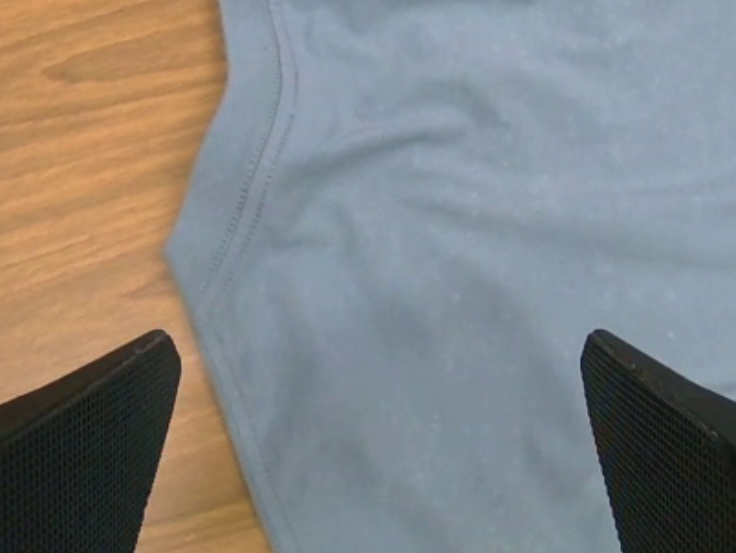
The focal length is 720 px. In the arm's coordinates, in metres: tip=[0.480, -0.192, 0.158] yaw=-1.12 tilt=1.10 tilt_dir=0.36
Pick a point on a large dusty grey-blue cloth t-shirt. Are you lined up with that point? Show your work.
Large dusty grey-blue cloth t-shirt: at (634, 74)
Going straight down, the gripper lands at: (325, 380)
Offset right in the image ~ 0.136 m
Offset up in the image ~ 0.138 m
Image right, in the arm's axes = (cos(yaw), sin(yaw)) = (cos(-1.12), sin(-1.12)) = (0.436, -0.900)
Image up, in the arm's axes = (-sin(yaw), cos(yaw)) = (0.900, 0.436)
Move = offset right * image right + offset up * image up = 0.136 * (0.436, -0.900) + 0.138 * (0.900, 0.436) = (0.183, -0.062) m
Target = tip + move = (0.480, -0.192) + (0.183, -0.062) = (0.663, -0.254) m
Distance to move = sqrt(0.183**2 + (-0.062)**2) = 0.193 m
Lined up (within 0.02 m)? 0.193 >= 0.02, so no
